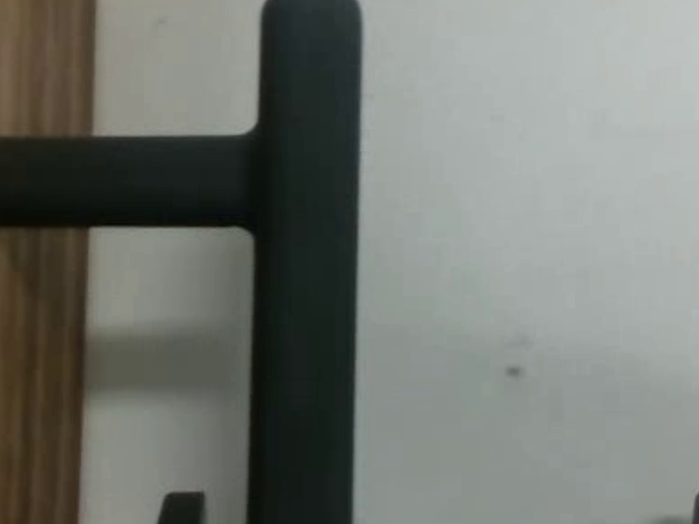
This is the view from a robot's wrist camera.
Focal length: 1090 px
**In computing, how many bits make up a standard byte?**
A standard byte is made up of eight bits.

**i need the depth for point 388,427
Measure in inches. Use a full sentence.**
In this image, the depth of point 388,427 is roughly 8.6 inches.

**Along the viewing direction, how far away is the handle @ 305,326? Measure in inches. Use a full sentence.**
In this image, the depth of the handle @ 305,326 is roughly 5.4 inches.

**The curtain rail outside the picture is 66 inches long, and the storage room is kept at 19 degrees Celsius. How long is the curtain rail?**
The curtain rail is 66 inches long.

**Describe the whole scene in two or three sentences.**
A dark, smooth bar with a side arm joining it from the left stands out against a pale, plain surface. A strip of brown wood grain runs down the left edge, and a small dark speck marks the pale area on the right. Dark tips, probably parts of the gripper, show at the bottom edge.

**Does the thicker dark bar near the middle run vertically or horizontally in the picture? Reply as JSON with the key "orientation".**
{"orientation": "vertical"}

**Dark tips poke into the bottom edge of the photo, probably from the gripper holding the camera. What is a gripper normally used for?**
Grasping and holding objects

